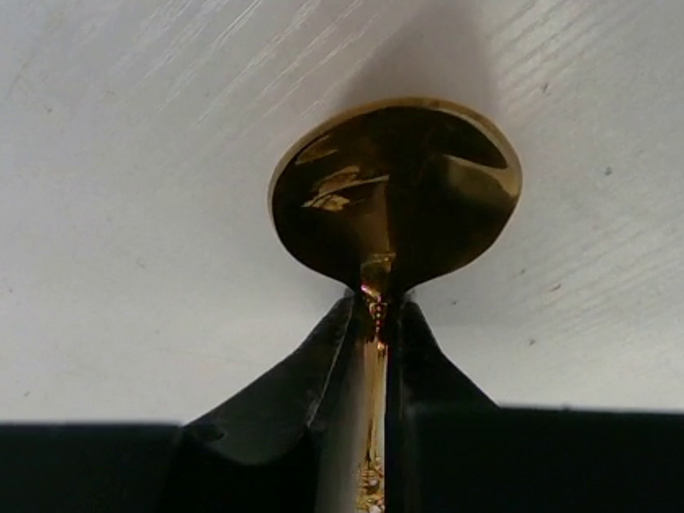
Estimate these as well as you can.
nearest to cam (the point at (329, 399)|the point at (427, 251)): The point at (329, 399)
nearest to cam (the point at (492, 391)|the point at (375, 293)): The point at (375, 293)
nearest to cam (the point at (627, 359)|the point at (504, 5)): The point at (504, 5)
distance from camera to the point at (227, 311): 151 millimeters
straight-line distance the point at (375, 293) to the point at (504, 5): 63 millimeters
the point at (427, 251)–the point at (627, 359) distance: 70 millimeters
